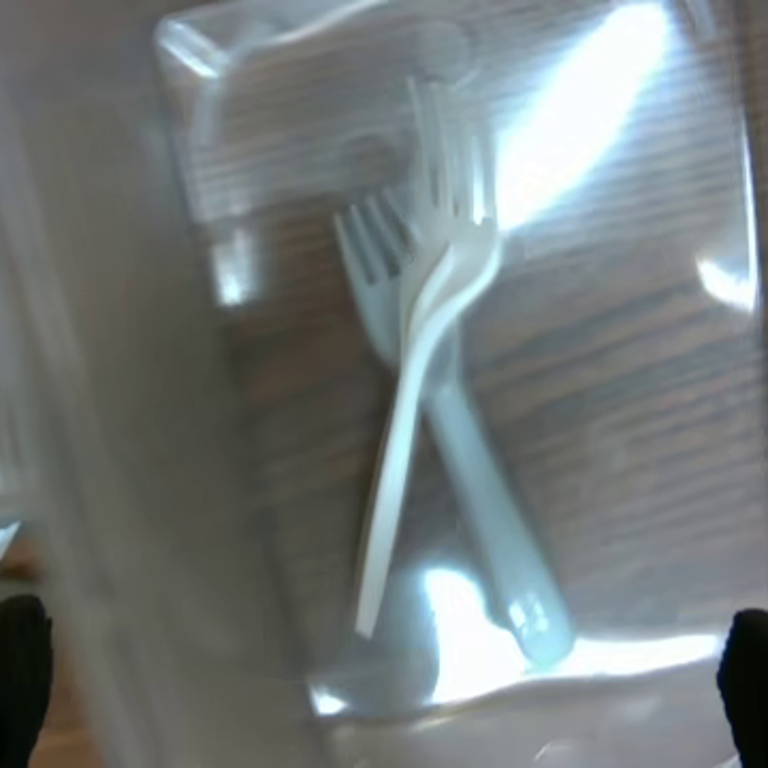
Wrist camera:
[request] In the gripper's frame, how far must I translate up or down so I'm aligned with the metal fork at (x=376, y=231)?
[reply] Move 22 millimeters up.
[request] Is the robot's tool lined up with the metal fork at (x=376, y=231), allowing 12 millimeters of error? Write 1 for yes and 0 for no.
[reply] 0
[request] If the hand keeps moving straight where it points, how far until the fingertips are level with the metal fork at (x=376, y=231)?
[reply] Around 137 millimeters to go.
